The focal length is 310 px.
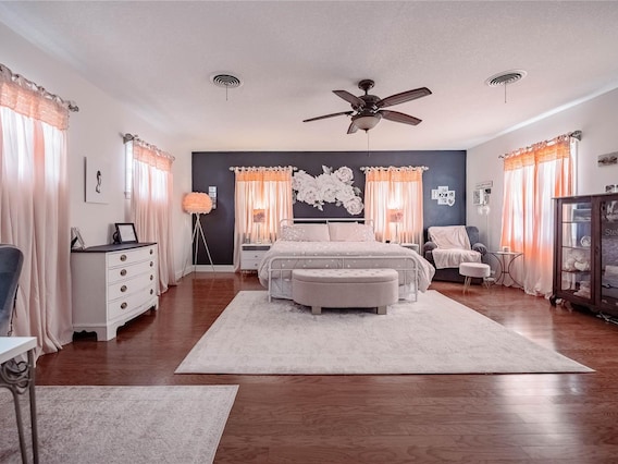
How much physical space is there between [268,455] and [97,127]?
351 centimetres

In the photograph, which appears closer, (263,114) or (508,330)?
(508,330)

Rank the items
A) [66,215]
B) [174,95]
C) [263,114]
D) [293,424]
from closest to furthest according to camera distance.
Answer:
[293,424] < [66,215] < [174,95] < [263,114]

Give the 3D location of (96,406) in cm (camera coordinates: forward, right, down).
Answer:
(173, -124, 101)

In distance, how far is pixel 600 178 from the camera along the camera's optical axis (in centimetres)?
376

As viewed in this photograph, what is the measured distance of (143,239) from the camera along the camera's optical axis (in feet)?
13.3

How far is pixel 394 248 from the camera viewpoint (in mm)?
4160

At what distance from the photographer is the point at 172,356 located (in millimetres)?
2420

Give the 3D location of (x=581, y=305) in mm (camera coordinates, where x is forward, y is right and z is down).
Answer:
(3752, 3187, 860)

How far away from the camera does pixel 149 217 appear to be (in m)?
4.23

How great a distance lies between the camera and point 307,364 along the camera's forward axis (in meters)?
2.30

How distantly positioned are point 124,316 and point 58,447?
1657 millimetres

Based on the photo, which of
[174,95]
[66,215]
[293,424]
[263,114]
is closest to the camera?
[293,424]

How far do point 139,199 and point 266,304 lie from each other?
7.10 ft

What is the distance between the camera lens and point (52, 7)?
6.52ft

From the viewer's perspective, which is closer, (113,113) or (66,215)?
(66,215)

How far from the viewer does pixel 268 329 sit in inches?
119

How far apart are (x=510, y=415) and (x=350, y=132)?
9.79 feet

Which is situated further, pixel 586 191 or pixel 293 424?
pixel 586 191

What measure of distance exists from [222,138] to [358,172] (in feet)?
9.05

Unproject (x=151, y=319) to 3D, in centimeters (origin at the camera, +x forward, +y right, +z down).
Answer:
(334, -175, 97)

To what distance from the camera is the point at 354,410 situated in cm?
178

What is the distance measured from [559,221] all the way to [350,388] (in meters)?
3.62
